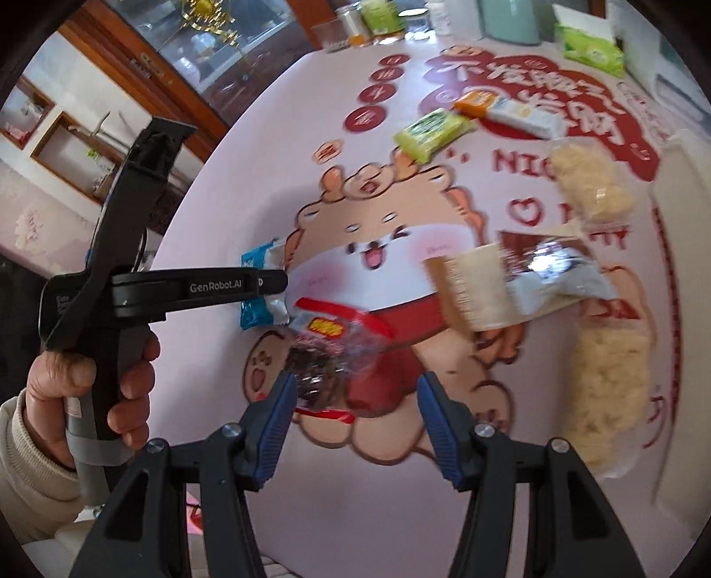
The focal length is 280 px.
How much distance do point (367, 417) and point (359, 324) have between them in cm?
6.3

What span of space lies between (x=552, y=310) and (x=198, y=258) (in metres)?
0.358

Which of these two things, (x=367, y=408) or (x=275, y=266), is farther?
(x=275, y=266)

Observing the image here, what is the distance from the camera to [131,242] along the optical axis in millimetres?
101

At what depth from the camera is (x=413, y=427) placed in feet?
0.503

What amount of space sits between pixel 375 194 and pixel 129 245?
194 mm

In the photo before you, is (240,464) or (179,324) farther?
(179,324)

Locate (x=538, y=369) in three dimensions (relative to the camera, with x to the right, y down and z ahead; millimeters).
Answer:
(115, 49, 137)

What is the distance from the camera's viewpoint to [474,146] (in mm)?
216

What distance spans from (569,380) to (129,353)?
0.844 feet

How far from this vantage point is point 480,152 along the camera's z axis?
0.211 meters

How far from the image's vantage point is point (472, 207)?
0.637 ft

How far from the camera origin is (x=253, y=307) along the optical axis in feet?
0.679

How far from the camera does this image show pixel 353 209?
0.762ft

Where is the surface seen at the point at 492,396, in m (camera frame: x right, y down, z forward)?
(0.085, 0.065, 0.143)

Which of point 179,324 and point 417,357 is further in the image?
point 179,324

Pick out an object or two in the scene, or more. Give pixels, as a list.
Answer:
- clear dark-snack packet [320,360]

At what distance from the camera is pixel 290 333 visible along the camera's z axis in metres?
0.209
